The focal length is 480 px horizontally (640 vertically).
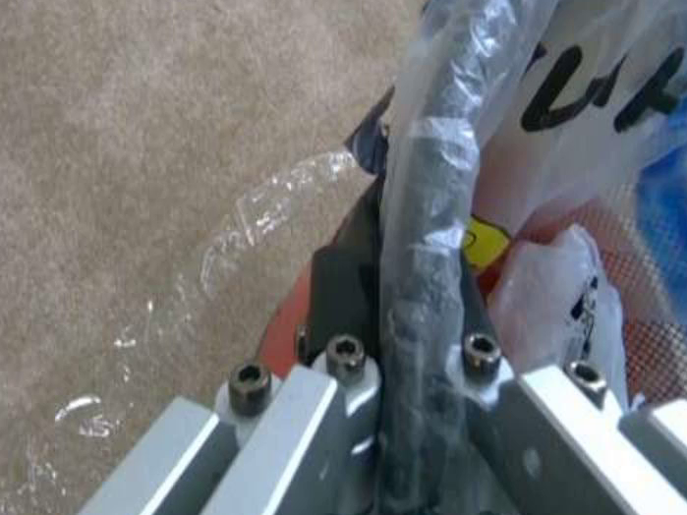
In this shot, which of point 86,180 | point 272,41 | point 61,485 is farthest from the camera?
point 272,41

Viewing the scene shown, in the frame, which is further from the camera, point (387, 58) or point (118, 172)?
point (387, 58)

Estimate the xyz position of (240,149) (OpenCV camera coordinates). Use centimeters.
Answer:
(-11.1, -8.7, 51.1)

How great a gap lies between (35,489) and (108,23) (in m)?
0.349

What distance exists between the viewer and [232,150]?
0.506 m

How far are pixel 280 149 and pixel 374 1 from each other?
0.257 metres

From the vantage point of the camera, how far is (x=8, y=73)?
44.2cm

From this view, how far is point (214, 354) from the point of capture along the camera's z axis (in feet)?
1.420

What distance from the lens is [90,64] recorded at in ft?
1.564

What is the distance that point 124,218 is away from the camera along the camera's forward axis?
1.444ft

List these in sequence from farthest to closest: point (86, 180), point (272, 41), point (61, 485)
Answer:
point (272, 41) > point (86, 180) > point (61, 485)

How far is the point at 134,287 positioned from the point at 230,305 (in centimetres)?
8.5

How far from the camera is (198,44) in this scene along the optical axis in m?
0.533

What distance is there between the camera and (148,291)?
427 millimetres

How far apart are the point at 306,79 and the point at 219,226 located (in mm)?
190

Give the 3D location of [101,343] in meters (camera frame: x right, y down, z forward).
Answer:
(-0.202, 0.054, 0.399)

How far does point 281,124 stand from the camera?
0.542 metres

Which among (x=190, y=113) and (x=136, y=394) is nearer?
(x=136, y=394)

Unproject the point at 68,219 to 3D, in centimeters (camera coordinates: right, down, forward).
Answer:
(-24.5, -2.5, 42.1)

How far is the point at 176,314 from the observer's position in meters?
0.430

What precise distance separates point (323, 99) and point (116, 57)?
23.0 cm

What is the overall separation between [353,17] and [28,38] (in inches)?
15.02

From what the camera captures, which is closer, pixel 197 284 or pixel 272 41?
pixel 197 284
